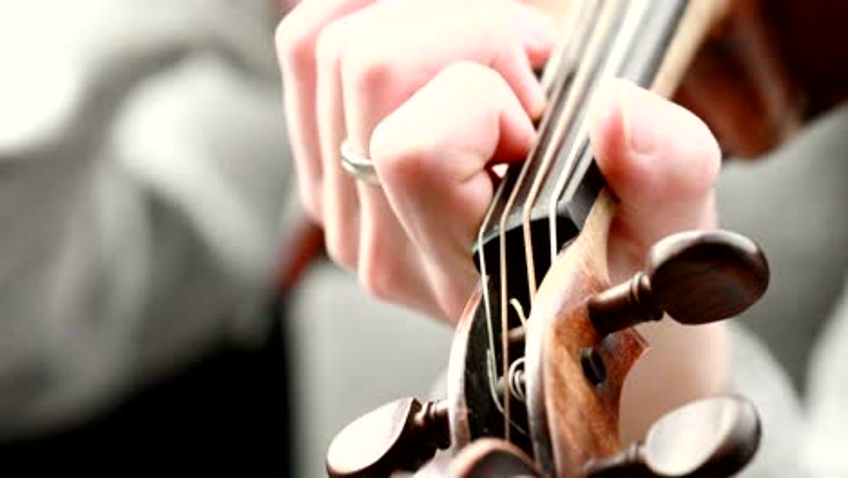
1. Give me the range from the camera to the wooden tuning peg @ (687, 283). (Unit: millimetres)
approximately 430 millimetres
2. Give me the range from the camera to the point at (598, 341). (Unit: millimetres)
approximately 454 millimetres
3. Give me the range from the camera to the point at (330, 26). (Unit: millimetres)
approximately 567 millimetres
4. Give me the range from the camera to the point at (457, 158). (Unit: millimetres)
approximately 508 millimetres
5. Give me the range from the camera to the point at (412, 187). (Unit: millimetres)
approximately 516 millimetres
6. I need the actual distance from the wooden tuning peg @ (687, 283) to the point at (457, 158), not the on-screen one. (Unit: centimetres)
approximately 9.4 centimetres
